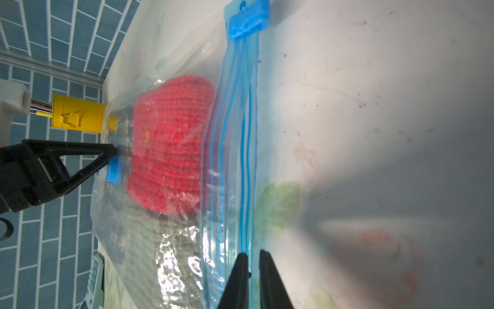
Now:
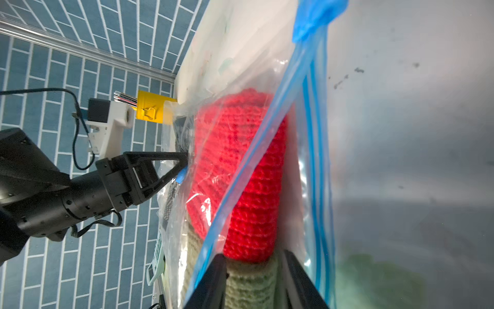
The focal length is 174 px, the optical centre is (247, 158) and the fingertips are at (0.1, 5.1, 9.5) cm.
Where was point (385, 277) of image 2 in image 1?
[283, 193]
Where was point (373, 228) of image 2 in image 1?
[274, 164]
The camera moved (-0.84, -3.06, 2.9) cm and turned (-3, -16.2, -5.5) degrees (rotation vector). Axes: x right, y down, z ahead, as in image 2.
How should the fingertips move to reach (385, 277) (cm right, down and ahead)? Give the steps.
Same point in image 1: (283, 193)
Lens distortion: small
With the camera's turn undone = (283, 193) rotated by (3, 16.2, 5.5) degrees = (335, 193)
Shift in y = 193 - 277 = -84 px
Pixels from centre = 193 - 158 = 35 px
Depth = (focal length × move down - pixels from centre × move ahead) / shift = (174 × (-3.06) - 35 × 2.9) / (-84) = (-532.44 - 101.5) / (-84) = -633.94 / (-84) = 7.5 cm
Right of the camera ≈ 6.0 cm
Down from the camera ≈ 4.8 cm
Offset = (right, down, depth) - fingertips = (6.0, 4.8, 7.5) - (0.1, 5.1, 9.5) = (5.9, -0.3, -2.0) cm
Between the fingers? no
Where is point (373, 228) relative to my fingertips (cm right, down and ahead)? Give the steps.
Same point in image 1: (274, 164)
Lens distortion: small
With the camera's turn undone = (274, 164) rotated by (3, 16.2, 5.5) degrees = (328, 160)
Shift in y = 160 - 228 = -68 px
Pixels from centre = 160 - 158 = 2 px
Depth = (focal length × move down - pixels from centre × move ahead) / shift = (174 × (-3.06) - 2 × 2.9) / (-68) = (-532.44 - 5.8) / (-68) = -538.24 / (-68) = 7.9 cm
Right of the camera ≈ 5.7 cm
Down from the camera ≈ 3.0 cm
Offset = (right, down, depth) - fingertips = (5.7, 3.0, 7.9) - (0.1, 5.1, 9.5) = (5.6, -2.1, -1.6) cm
Between the fingers? no
